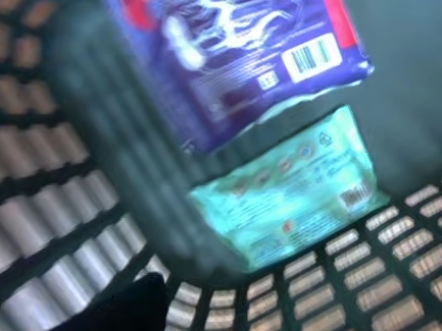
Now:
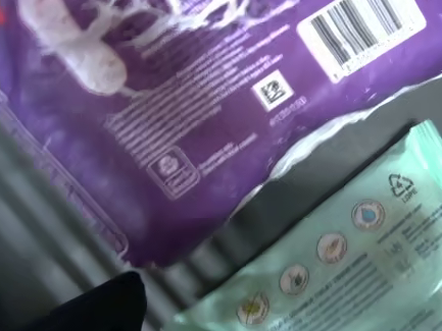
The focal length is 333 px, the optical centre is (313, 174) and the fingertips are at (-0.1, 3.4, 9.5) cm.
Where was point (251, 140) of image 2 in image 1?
[253, 101]
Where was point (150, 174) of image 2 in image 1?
[204, 110]
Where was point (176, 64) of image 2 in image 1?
[225, 62]
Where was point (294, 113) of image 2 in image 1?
[275, 92]
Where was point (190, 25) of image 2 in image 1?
[234, 46]
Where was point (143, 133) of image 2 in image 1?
[205, 90]
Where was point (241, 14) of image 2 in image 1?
[257, 43]
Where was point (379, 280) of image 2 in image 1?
[305, 185]
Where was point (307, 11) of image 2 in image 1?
[287, 48]
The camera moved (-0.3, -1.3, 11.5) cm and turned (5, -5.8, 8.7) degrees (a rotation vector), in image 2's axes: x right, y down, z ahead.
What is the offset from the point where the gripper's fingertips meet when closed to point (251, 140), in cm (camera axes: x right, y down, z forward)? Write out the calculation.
In image 1: (253, 101)
Lens distortion: small, but the point shifts too little to triangulate reliably
Depth by eye: about 9.0 cm
Right of the camera = (x - centre x) * depth / focal length = (251 - 313) * 9.0 / 333 = -1.7 cm
Down from the camera = (y - centre y) * depth / focal length = (140 - 174) * 9.0 / 333 = -0.9 cm
Offset = (right, down, depth) - fingertips = (-1.7, -0.9, 9.0) - (-0.1, 3.4, 9.5) = (-1.6, -4.3, -0.5) cm
Would closing now pinch that exact spot? no
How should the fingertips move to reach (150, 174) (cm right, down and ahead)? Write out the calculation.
In image 1: (204, 110)
Lens distortion: small
Without the rotation = (204, 110) rotated by (-5, 5.8, -8.7) degrees = (235, 155)
Shift in x = 235 - 150 = 85 px
Pixels from centre = 235 - 313 = -78 px
Depth = (focal length * move right - pixels from centre * move ahead) / shift = (333 * (-0.3) - (-78) * 11.5) / 85 = (-99.9 - (-897)) / 85 = 797.1 / 85 = 9.4 cm
Right of the camera = (x - centre x) * depth / focal length = (150 - 313) * 9.4 / 333 = -4.6 cm
Down from the camera = (y - centre y) * depth / focal length = (174 - 174) * 9.4 / 333 = 0.0 cm
Offset = (right, down, depth) - fingertips = (-4.6, 0.0, 9.4) - (-0.1, 3.4, 9.5) = (-4.5, -3.4, -0.1) cm
Would closing now pinch that exact spot? no
